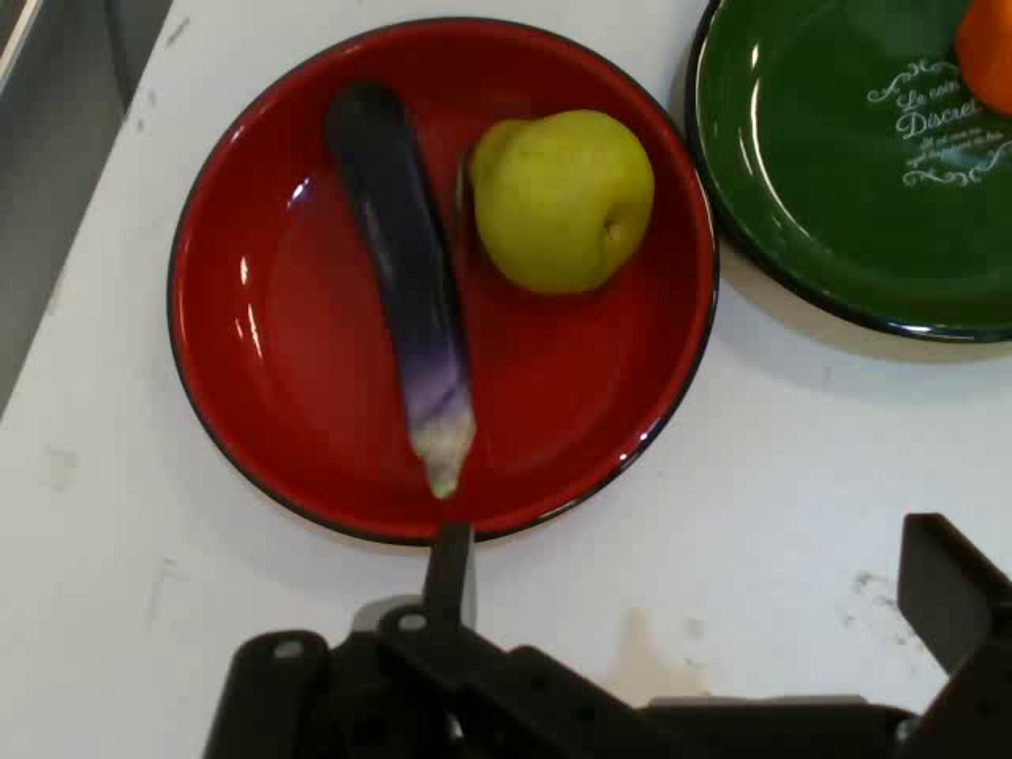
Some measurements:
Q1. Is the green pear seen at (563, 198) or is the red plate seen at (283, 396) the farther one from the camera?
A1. Farther: the red plate

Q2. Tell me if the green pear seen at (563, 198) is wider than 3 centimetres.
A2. Yes

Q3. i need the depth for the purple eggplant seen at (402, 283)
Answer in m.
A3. 0.414 metres from the camera.

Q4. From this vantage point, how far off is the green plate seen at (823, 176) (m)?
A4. Depth: 0.434 metres.

